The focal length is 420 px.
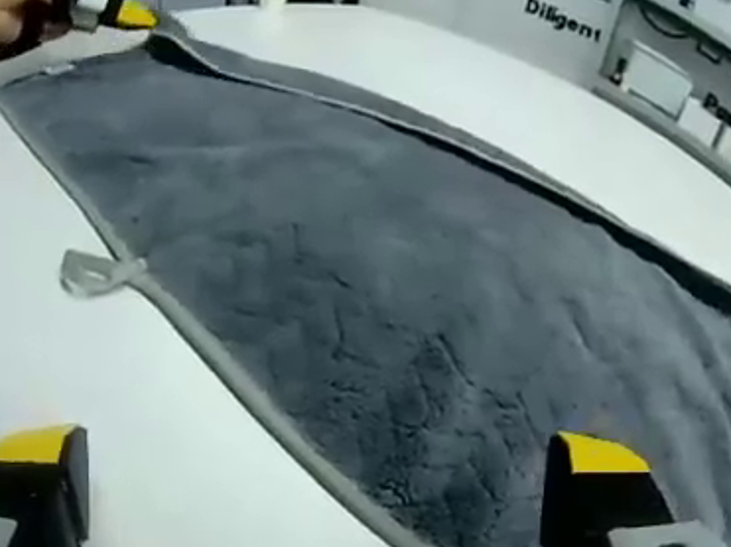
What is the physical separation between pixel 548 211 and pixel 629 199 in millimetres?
185

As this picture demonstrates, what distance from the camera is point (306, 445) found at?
0.450ft

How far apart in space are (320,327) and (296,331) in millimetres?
11

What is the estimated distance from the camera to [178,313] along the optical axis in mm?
164

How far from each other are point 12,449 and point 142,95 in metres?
0.34

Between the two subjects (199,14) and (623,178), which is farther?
(199,14)

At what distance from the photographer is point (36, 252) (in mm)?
166

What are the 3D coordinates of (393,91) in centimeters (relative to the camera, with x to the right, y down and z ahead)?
(3.7, -20.9, 45.0)

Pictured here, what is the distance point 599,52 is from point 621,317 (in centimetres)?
203.9

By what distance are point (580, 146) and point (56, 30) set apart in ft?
2.20

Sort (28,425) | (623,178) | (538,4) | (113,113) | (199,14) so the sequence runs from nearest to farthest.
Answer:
(28,425)
(113,113)
(623,178)
(199,14)
(538,4)

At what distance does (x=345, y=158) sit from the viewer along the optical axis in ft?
0.95

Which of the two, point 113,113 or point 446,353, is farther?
point 113,113

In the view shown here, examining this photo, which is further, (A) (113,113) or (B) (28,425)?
(A) (113,113)

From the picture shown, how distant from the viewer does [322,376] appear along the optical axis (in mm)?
159

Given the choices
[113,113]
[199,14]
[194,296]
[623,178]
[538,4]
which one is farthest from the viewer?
[538,4]

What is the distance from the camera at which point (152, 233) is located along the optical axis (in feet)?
0.63

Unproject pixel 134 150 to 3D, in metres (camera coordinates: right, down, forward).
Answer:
(-0.155, -0.084, 0.244)

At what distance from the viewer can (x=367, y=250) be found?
221mm

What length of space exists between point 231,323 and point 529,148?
37.9 cm

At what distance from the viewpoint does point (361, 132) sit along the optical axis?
32.8 cm

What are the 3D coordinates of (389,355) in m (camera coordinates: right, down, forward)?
(0.010, 0.035, 0.175)

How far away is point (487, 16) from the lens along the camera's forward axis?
229.8 centimetres
